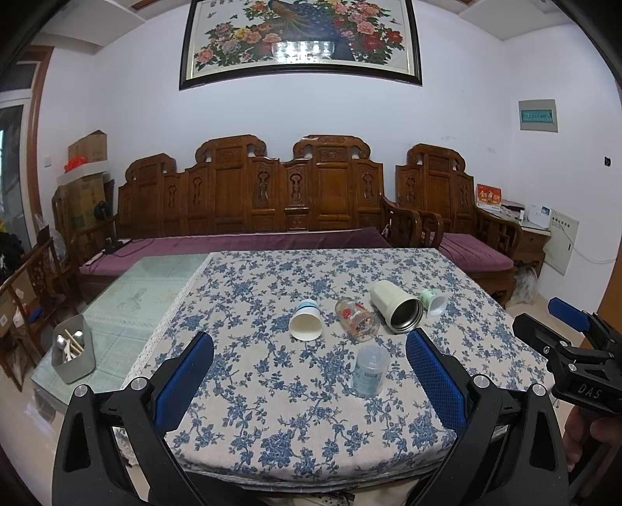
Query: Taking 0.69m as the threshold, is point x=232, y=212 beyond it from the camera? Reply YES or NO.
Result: YES
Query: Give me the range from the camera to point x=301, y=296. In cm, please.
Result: 65.7cm
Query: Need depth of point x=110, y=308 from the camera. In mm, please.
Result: 567mm
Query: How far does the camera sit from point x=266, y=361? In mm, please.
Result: 443mm
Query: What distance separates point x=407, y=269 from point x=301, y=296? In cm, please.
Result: 40.9cm
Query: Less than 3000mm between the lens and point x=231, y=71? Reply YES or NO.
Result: YES
